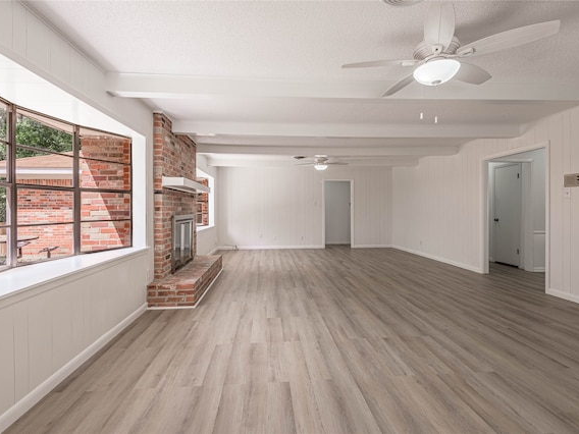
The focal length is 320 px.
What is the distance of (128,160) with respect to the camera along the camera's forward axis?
3.82 m

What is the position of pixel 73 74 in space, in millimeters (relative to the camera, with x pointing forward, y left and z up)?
(2466, 1635, 1081)

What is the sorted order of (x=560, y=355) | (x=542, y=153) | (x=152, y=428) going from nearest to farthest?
(x=152, y=428)
(x=560, y=355)
(x=542, y=153)

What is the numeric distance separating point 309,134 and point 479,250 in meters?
3.99

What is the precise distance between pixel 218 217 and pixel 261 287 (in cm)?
496

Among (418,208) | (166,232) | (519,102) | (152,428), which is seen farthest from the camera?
(418,208)

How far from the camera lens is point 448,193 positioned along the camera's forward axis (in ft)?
23.1

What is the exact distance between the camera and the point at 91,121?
10.3ft

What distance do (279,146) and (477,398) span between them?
5340mm

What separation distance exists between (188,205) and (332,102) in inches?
124

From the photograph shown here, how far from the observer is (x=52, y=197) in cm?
290

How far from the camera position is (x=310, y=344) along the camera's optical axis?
9.36 feet

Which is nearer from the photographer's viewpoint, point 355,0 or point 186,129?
point 355,0

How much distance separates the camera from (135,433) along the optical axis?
1.73 m

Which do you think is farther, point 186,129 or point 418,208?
point 418,208

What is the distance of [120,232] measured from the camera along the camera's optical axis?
3.73m

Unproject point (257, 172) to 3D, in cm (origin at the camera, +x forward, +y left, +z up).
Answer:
(961, 95, 134)

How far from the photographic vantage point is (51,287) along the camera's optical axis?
87.2 inches

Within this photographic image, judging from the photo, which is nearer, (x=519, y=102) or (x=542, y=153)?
(x=519, y=102)

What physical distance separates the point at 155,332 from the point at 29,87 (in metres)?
2.29

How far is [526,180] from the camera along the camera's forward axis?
20.6 feet

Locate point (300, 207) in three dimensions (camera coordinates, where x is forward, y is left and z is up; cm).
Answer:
(971, -34, 30)

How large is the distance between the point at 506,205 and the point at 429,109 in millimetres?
4160
